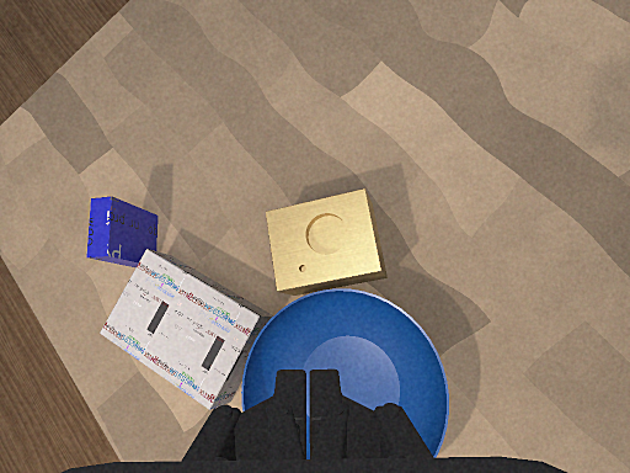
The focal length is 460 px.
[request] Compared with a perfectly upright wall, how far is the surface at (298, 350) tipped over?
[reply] 63°
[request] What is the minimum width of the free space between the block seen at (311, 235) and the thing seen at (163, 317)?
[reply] 24 millimeters
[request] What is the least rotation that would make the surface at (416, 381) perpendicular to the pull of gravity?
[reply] 31°
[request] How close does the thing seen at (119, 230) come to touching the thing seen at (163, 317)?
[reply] 9 millimeters
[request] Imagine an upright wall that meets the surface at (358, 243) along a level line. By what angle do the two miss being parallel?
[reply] 90°
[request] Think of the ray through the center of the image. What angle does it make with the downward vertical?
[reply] 18°
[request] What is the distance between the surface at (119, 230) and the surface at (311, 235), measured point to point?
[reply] 160 millimeters
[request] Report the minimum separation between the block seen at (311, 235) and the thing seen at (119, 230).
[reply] 124 millimeters
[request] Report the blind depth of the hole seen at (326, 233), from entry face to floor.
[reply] 8 millimeters
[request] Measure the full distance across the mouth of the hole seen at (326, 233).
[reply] 32 millimeters
